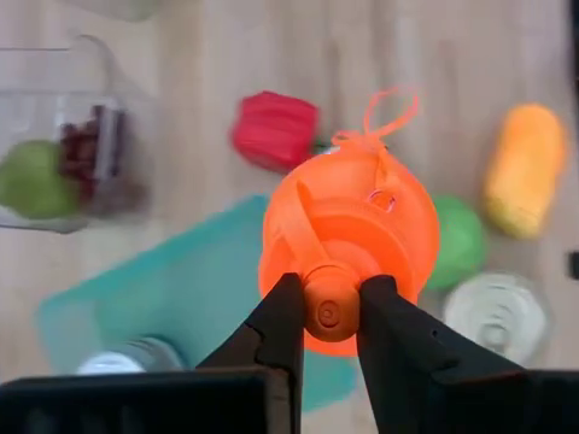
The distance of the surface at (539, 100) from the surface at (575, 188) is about 9.1 cm.
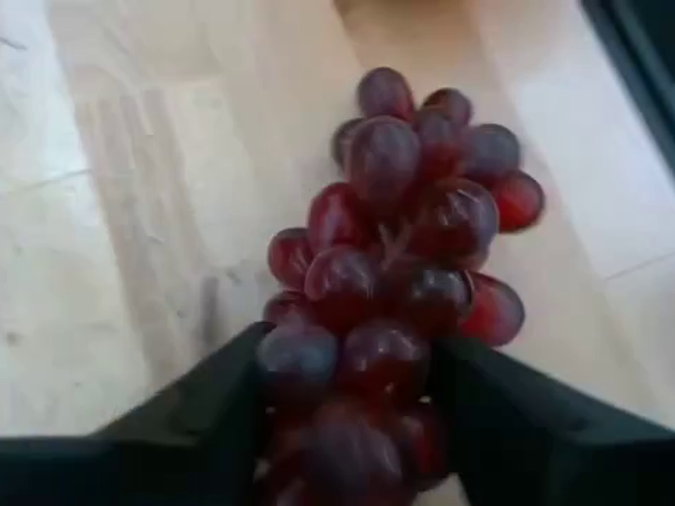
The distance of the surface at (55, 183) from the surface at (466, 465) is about 13.0 cm.
